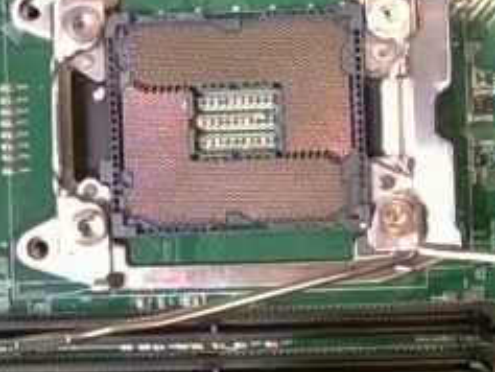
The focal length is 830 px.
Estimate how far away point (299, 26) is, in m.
0.19
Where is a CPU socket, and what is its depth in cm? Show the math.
Pixel: (276, 118)
Edges: (55, 129), (435, 116)
Apparent span = √((435 − 55)² + (129 − 116)²) = 380 px
Real span ≈ 8.5 cm
Distance = focal length × real span / apparent span = 830 × 8.5 / 380 = 18.6 cm
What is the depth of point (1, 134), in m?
0.20
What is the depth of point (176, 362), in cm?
19.0
